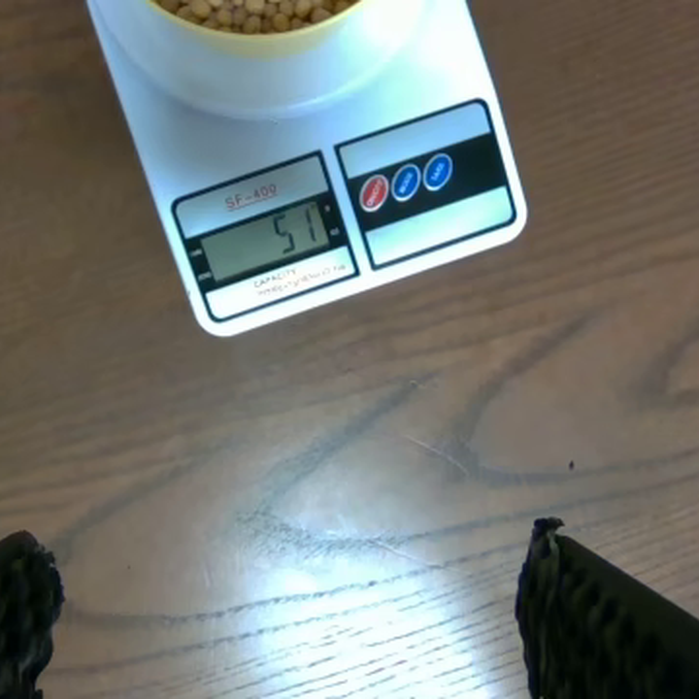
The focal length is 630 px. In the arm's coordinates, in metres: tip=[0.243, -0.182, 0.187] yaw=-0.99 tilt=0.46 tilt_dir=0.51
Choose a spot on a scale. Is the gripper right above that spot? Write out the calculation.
Scale: at (150, 134)
Going straight down, the gripper lands at: (275, 424)
Error right in the image ≈ -0.054 m
Error up in the image ≈ 0.122 m
Image right, in the arm's axes = (cos(yaw), sin(yaw)) = (cos(-0.99), sin(-0.99)) = (0.549, -0.836)
Image up, in the arm's axes = (-sin(yaw), cos(yaw)) = (0.836, 0.549)
Move = error right × image right + error up × image up = -0.054 × (0.549, -0.836) + 0.122 × (0.836, 0.549) = (0.072, 0.112) m
New position = tip + move = (0.243, -0.182) + (0.072, 0.112) = (0.315, -0.070) m
Length of the move = √(0.072² + 0.112²) = 0.133 m
Lined up (within 0.02 m)? 0.133 ≥ 0.02, so no
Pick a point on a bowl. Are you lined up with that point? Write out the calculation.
Bowl: at (245, 57)
Going straight down, the gripper lands at: (275, 424)
Error right in the image ≈ -0.013 m
Error up in the image ≈ 0.137 m
Image right, in the arm's axes = (cos(yaw), sin(yaw)) = (cos(-0.99), sin(-0.99)) = (0.549, -0.836)
Image up, in the arm's axes = (-sin(yaw), cos(yaw)) = (0.836, 0.549)
Move = error right × image right + error up × image up = -0.013 × (0.549, -0.836) + 0.137 × (0.836, 0.549) = (0.107, 0.086) m
New position = tip + move = (0.243, -0.182) + (0.107, 0.086) = (0.350, -0.096) m
Length of the move = √(0.107² + 0.086²) = 0.137 m
Lined up (within 0.02 m)? 0.137 ≥ 0.02, so no
